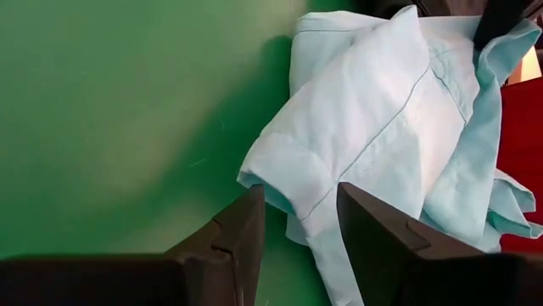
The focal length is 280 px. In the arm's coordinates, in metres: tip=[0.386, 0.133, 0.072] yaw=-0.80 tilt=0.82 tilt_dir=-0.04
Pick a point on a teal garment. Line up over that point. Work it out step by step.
Teal garment: pixel (385, 124)
Where the gripper would land: (210, 200)
Gap right in the image ≈ 0.062 m
Gap up in the image ≈ 0.041 m
Image right, in the arm's axes = (cos(yaw), sin(yaw)) = (cos(-0.80), sin(-0.80)) = (0.697, -0.717)
Image up, in the arm's axes = (-sin(yaw), cos(yaw)) = (0.717, 0.697)
Move = gap right * image right + gap up * image up = 0.062 * (0.697, -0.717) + 0.041 * (0.717, 0.697) = (0.073, -0.016) m
Target = tip + move = (0.386, 0.133) + (0.073, -0.016) = (0.459, 0.117) m
Distance to move = sqrt(0.073^2 + (-0.016)^2) = 0.075 m
Already lined up (within 0.02 m)? 0.075 >= 0.02, so no
